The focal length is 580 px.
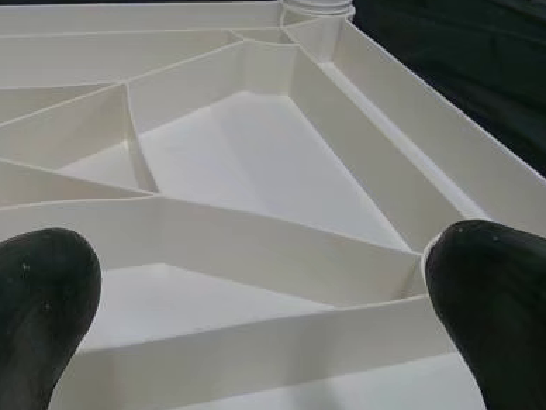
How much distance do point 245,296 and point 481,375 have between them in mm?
124

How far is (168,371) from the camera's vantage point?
6.06 inches

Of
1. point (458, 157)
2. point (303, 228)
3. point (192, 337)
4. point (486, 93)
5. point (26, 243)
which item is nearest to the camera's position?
point (26, 243)

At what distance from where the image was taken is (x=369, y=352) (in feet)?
0.582

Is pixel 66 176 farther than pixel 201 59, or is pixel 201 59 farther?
pixel 201 59

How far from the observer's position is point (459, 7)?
541 millimetres

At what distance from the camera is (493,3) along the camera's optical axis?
56.1 centimetres

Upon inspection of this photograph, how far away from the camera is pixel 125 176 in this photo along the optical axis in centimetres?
25.2

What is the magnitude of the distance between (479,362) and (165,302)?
0.419ft

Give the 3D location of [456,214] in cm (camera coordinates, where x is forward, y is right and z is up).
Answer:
(22.8, 7.1, -0.4)

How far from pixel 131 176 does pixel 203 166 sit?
3.6cm

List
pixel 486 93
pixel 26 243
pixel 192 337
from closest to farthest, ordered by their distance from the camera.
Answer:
pixel 26 243, pixel 192 337, pixel 486 93

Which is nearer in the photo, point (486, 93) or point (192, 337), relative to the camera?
point (192, 337)

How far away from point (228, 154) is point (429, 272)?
19.0 centimetres

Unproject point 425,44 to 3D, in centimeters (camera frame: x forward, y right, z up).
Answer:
(45.5, 11.7, 12.4)

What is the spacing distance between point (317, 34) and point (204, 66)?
0.092 meters

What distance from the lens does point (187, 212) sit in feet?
0.658

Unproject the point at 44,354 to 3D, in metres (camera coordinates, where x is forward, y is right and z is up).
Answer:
(0.076, -0.032, -0.021)

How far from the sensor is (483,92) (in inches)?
15.84

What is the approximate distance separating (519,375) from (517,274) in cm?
1.3

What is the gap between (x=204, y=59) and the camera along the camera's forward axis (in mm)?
308

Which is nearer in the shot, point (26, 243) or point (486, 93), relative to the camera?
point (26, 243)

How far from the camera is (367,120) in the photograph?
285 millimetres
